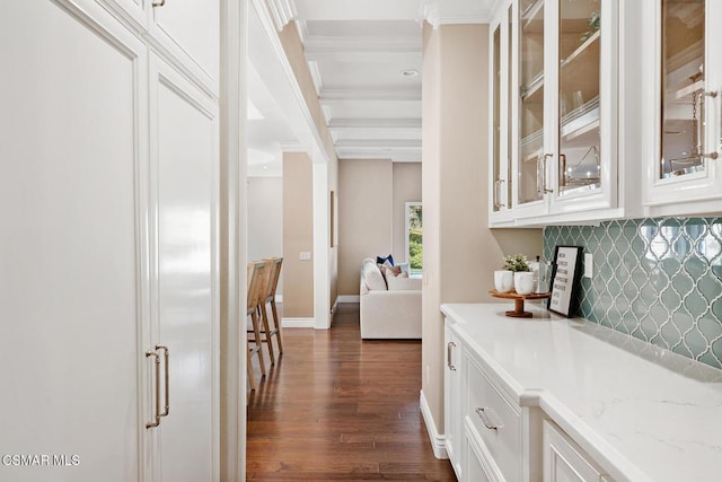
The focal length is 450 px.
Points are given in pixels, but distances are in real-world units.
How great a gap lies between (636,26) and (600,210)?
0.53m

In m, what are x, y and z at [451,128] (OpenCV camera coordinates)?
(0.53, -0.66, 2.64)

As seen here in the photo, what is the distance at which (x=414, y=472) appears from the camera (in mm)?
2496

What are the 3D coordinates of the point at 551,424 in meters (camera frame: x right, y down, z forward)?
(0.48, 0.46, 1.15)

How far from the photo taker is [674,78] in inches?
44.5

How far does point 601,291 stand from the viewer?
1.99 m

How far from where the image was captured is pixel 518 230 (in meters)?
2.64

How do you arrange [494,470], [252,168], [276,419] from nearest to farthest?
[494,470] → [276,419] → [252,168]

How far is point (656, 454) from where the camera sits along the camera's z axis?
834mm

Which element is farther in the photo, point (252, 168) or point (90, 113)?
point (252, 168)

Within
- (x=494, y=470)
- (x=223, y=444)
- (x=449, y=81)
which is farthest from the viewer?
(x=449, y=81)

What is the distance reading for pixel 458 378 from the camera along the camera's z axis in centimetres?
215

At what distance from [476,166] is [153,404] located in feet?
6.87

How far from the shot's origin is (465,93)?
104 inches

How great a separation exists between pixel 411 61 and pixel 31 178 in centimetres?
389

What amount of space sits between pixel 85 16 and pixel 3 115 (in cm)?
31

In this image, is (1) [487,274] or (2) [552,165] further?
(1) [487,274]

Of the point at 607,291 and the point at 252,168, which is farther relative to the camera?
the point at 252,168

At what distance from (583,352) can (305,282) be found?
5.30 m

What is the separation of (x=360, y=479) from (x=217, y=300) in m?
1.41

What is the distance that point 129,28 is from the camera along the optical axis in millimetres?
1058

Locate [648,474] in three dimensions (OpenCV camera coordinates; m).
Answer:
(0.48, 0.39, 0.77)

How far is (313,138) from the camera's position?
16.4 feet
